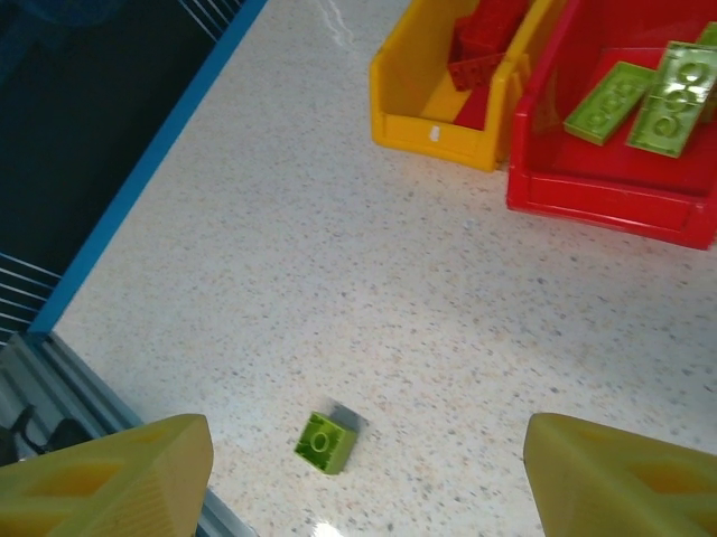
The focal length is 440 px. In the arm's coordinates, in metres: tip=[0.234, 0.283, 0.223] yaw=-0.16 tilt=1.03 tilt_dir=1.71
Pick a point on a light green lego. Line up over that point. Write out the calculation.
Light green lego: at (686, 77)
Where the gripper would land: (522, 481)
Gap right in the image ≈ 0.143 m
Gap up in the image ≈ 0.223 m
Image right, in the arm's axes = (cos(yaw), sin(yaw)) = (cos(-0.16), sin(-0.16)) = (0.987, -0.159)
Image up, in the arm's axes = (-sin(yaw), cos(yaw)) = (0.159, 0.987)
Move = gap right · image right + gap up · image up = 0.143 · (0.987, -0.159) + 0.223 · (0.159, 0.987) = (0.177, 0.197) m
New position = tip + move = (0.234, 0.283) + (0.177, 0.197) = (0.411, 0.480) m
Distance to move = √(0.177² + 0.197²) = 0.265 m
Already lined up (within 0.02 m)? 0.265 ≥ 0.02, so no
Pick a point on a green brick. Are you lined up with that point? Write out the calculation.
Green brick: at (594, 122)
Where the gripper would land: (522, 481)
Gap right in the image ≈ 0.094 m
Gap up in the image ≈ 0.235 m
Image right, in the arm's axes = (cos(yaw), sin(yaw)) = (cos(-0.16), sin(-0.16)) = (0.987, -0.159)
Image up, in the arm's axes = (-sin(yaw), cos(yaw)) = (0.159, 0.987)
Move = gap right · image right + gap up · image up = 0.094 · (0.987, -0.159) + 0.235 · (0.159, 0.987) = (0.130, 0.217) m
New position = tip + move = (0.234, 0.283) + (0.130, 0.217) = (0.364, 0.500) m
Distance to move = √(0.130² + 0.217²) = 0.253 m
Lined up (within 0.02 m)? 0.253 ≥ 0.02, so no
